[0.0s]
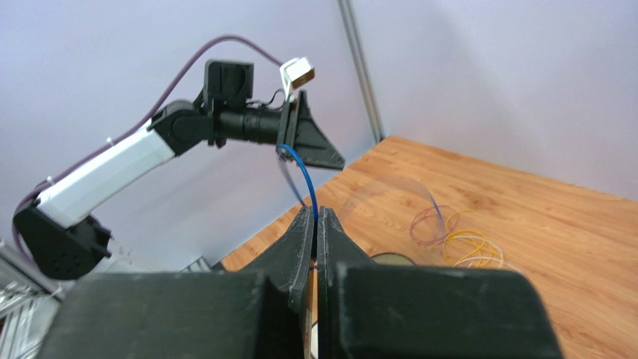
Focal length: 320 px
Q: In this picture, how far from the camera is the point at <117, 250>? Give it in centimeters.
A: 51.3 centimeters
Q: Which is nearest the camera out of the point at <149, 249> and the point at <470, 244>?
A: the point at <470, 244>
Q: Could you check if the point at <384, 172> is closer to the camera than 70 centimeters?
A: no
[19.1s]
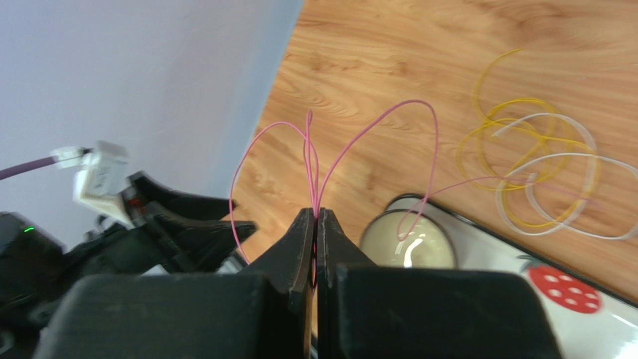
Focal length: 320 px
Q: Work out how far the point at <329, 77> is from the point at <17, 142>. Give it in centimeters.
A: 52.1 centimeters
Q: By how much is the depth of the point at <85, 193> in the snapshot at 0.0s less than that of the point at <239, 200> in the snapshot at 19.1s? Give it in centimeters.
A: 29.9 centimeters
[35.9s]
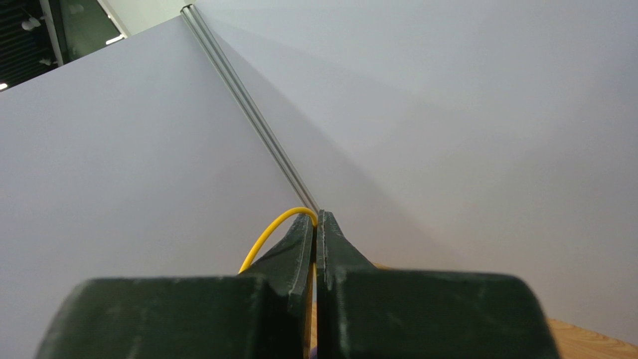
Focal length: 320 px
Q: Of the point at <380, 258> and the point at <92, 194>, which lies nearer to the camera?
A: the point at <92, 194>
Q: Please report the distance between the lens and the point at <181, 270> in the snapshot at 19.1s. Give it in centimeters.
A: 30.4 centimeters
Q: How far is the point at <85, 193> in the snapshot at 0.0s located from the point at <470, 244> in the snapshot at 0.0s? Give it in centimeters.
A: 70.2 centimeters
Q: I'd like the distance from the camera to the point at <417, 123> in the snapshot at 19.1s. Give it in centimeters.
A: 47.6 centimeters
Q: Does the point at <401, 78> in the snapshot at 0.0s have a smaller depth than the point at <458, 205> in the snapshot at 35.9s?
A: no
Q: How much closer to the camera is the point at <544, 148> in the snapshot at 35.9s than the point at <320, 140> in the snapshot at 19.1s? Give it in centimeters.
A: 13.3 centimeters
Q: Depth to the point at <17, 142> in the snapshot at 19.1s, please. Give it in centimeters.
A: 50.1 centimeters
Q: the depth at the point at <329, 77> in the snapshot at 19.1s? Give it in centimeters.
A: 59.7 centimeters
